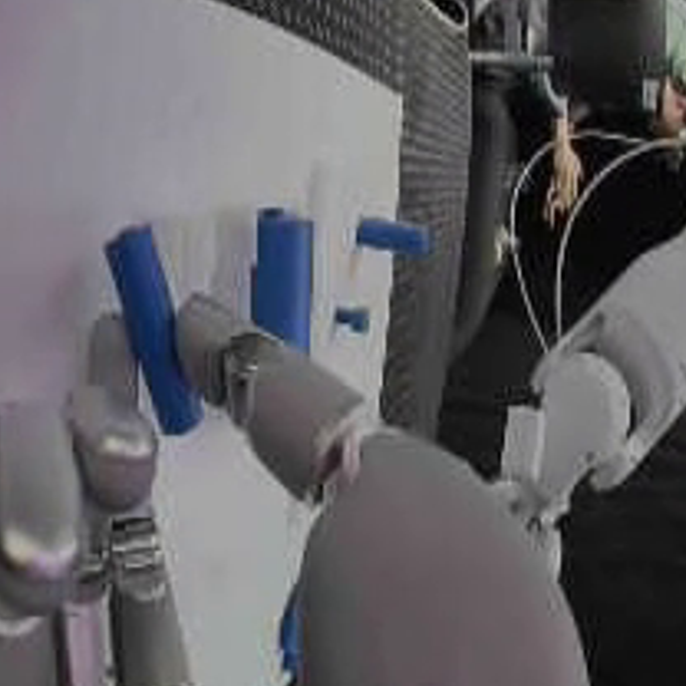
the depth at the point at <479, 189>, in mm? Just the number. 1352
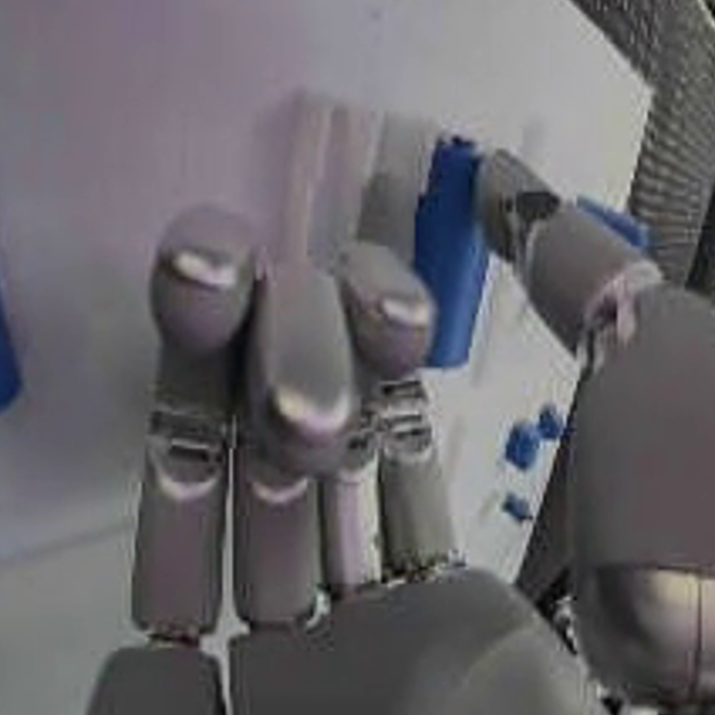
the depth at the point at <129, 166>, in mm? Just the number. 101
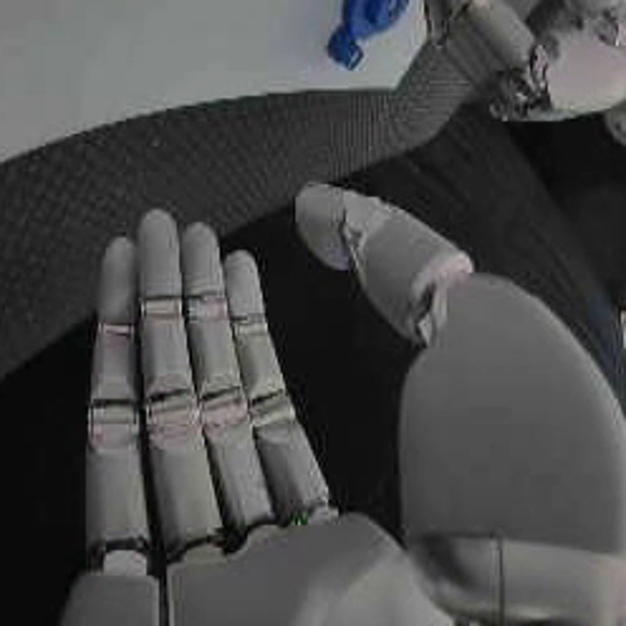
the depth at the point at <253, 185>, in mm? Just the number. 293
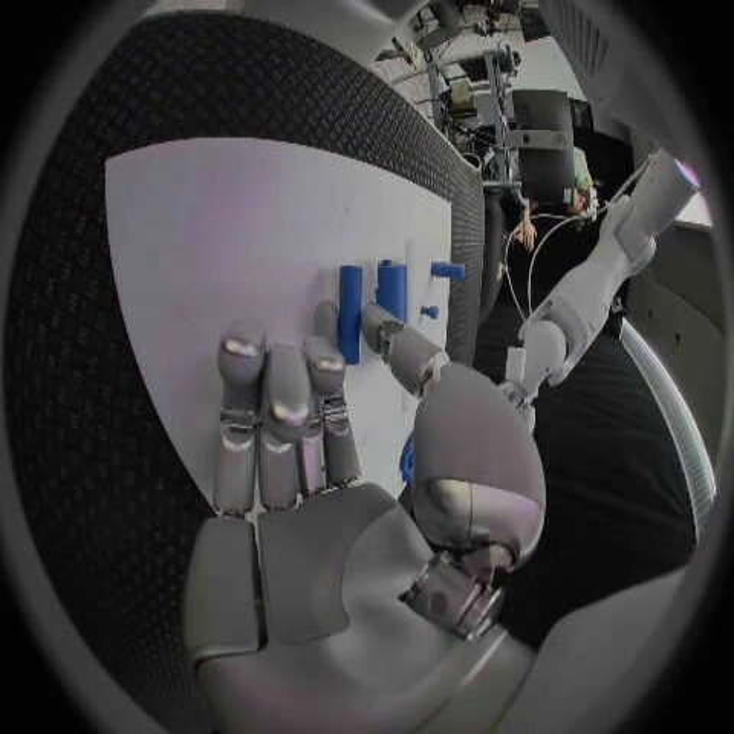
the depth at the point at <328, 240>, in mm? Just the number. 132
